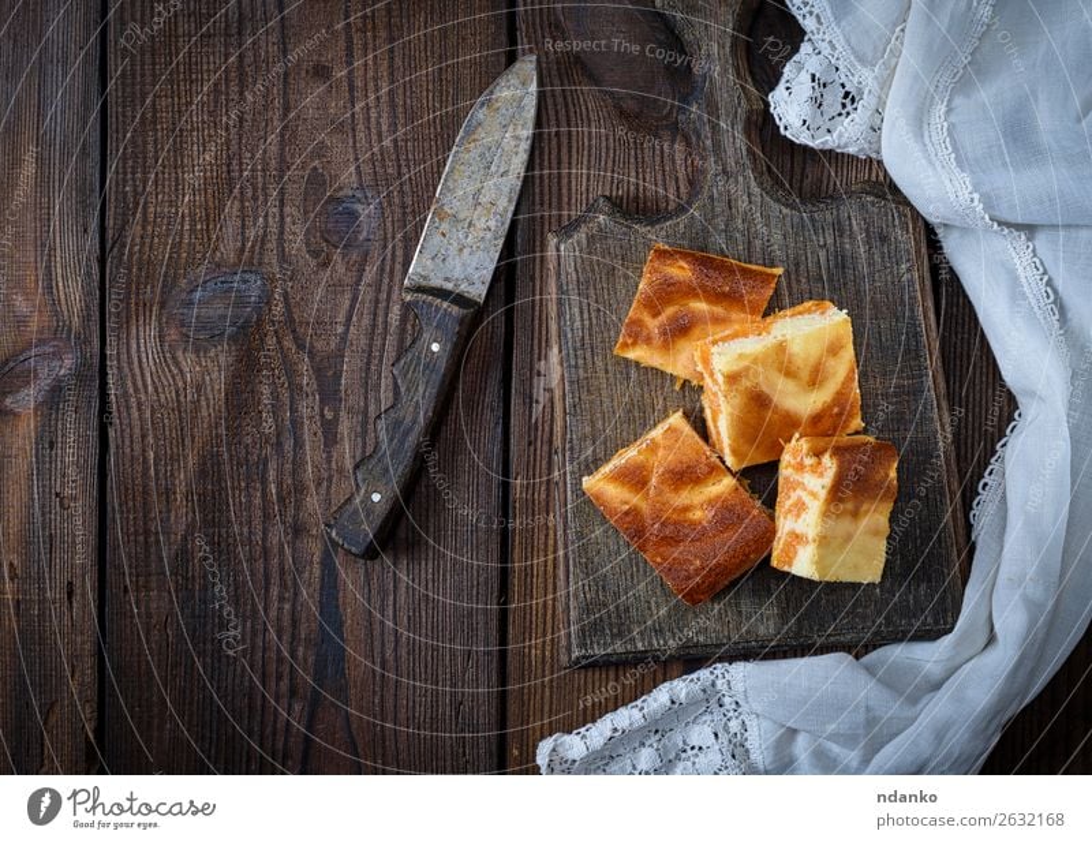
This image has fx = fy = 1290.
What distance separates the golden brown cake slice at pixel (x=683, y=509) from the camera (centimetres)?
Its depth is about 58.3cm.
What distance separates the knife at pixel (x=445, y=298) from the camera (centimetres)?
Its depth is about 59.8cm.
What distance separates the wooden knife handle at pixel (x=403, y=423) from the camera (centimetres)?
Its depth is about 59.4cm.
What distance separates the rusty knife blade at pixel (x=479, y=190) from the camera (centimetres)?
Its depth is about 60.0cm.
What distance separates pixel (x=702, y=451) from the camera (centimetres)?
Its depth is about 58.4cm.
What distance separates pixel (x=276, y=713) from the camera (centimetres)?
Its depth is about 60.6cm.
